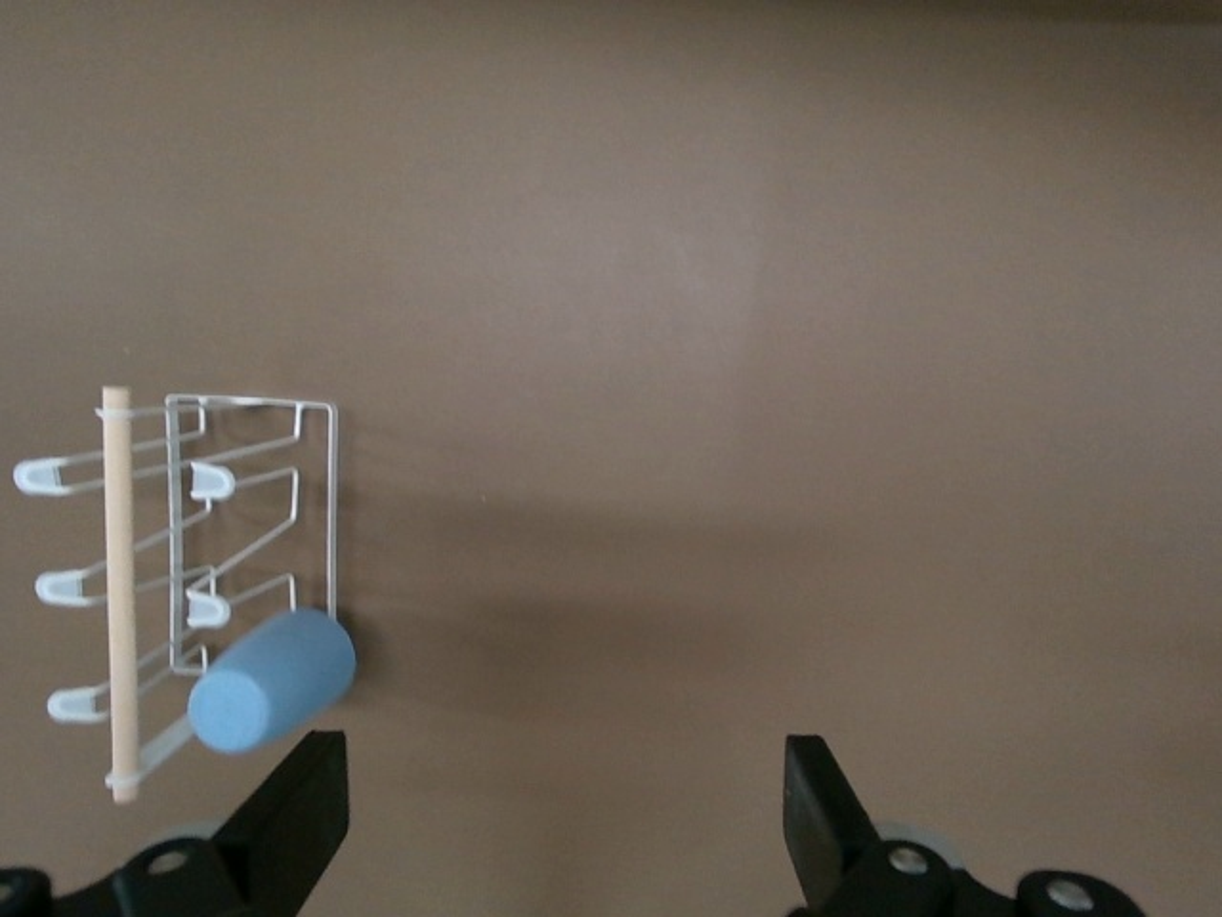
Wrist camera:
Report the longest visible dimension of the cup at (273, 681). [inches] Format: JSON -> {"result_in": 5.0}
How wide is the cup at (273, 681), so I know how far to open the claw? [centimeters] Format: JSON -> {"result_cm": 7.0}
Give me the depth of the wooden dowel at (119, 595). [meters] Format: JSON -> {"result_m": 0.434}
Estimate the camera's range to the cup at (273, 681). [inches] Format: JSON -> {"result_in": 18.8}
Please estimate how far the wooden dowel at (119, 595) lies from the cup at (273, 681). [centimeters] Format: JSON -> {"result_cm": 10.5}
